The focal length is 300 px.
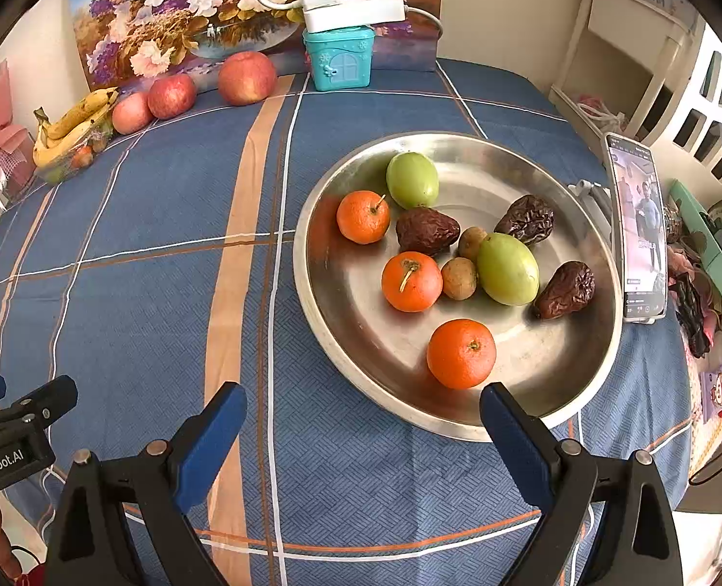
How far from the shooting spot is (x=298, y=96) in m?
0.307

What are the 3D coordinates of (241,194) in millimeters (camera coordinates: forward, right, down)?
(233, -103, -85)

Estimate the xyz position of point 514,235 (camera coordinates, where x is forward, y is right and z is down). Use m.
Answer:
(0.196, 0.113, -0.043)

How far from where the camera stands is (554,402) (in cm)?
14.0

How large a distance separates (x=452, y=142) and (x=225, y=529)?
1.092 feet

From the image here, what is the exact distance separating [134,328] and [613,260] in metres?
0.380

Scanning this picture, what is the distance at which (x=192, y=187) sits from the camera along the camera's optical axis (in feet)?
0.793

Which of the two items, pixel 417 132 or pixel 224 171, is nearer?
pixel 417 132

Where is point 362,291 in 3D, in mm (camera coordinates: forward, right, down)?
(192, 1, -1)

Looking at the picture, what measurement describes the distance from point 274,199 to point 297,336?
12.0 centimetres

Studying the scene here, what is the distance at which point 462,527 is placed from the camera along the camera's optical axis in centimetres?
12.8

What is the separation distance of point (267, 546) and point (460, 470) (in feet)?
0.408

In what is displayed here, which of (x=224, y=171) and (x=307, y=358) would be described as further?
(x=224, y=171)

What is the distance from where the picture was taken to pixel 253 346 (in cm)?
17.9

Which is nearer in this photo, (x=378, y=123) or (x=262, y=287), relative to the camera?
(x=262, y=287)

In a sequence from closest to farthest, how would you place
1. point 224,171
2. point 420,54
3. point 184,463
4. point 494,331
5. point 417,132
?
point 184,463 → point 494,331 → point 417,132 → point 224,171 → point 420,54

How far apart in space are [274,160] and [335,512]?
0.911ft

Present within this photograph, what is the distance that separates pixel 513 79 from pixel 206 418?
0.605 meters

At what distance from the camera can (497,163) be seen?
0.227m

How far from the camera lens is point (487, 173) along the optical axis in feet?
0.766

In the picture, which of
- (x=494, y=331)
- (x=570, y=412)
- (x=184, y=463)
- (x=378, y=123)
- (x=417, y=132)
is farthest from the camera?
(x=378, y=123)

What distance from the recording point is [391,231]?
21.5 cm

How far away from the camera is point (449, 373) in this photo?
148 mm
